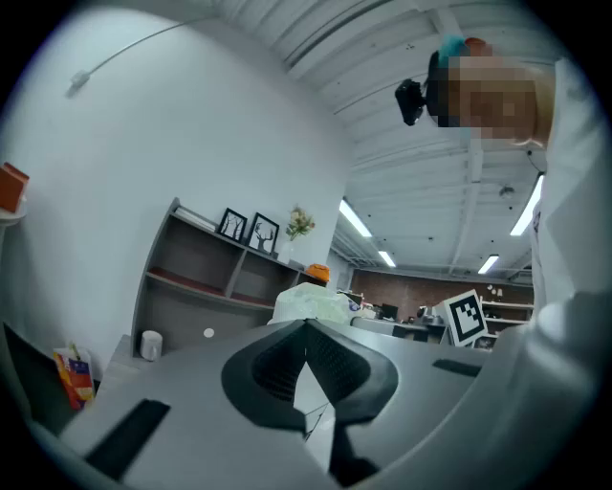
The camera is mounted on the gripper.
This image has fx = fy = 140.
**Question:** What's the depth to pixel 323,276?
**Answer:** 32.7 inches.

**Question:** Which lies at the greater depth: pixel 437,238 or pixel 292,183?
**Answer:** Pixel 437,238.

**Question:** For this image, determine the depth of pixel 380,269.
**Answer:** 172.4 inches.

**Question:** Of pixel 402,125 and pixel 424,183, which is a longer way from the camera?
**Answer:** Pixel 424,183.

